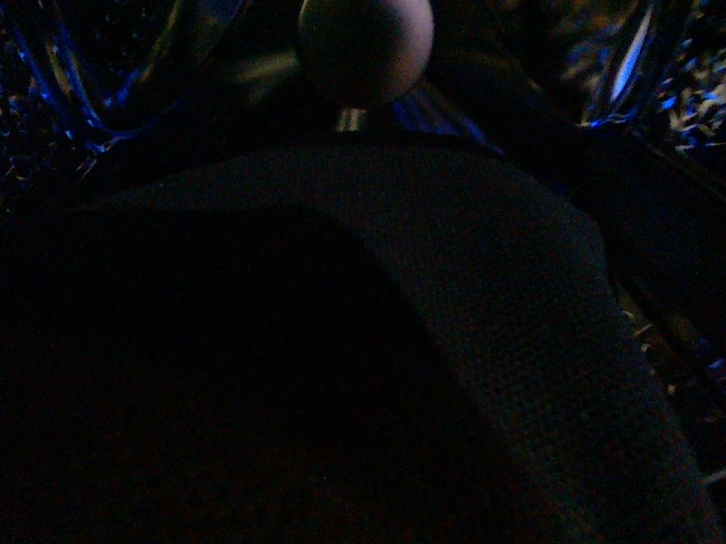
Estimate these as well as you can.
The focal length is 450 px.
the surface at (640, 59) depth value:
37.5 centimetres
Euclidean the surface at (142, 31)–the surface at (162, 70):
3.0 centimetres
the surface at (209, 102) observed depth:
39.3 centimetres
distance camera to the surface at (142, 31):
35.4 centimetres
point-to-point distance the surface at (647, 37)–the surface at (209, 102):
37.0 centimetres
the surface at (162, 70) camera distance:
37.1 centimetres
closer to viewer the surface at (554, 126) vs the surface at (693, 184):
The surface at (693, 184)
